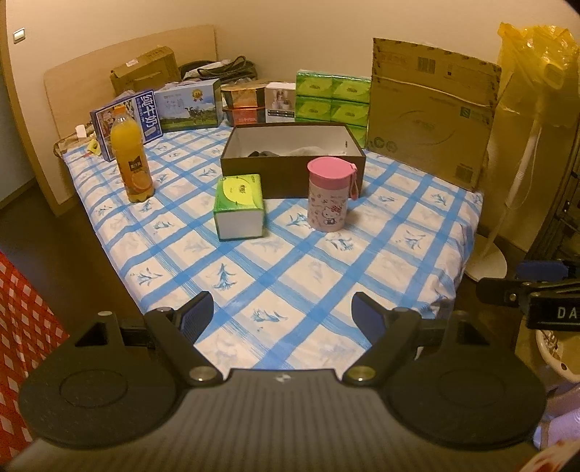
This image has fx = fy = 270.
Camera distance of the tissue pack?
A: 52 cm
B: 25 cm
A: 52 cm

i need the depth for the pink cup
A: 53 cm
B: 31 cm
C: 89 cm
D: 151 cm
A: 53 cm

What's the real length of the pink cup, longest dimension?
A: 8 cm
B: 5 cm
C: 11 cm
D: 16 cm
D: 16 cm

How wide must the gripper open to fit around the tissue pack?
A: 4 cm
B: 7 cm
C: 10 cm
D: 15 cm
C: 10 cm

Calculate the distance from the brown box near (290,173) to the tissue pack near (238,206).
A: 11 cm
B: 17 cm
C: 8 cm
B: 17 cm

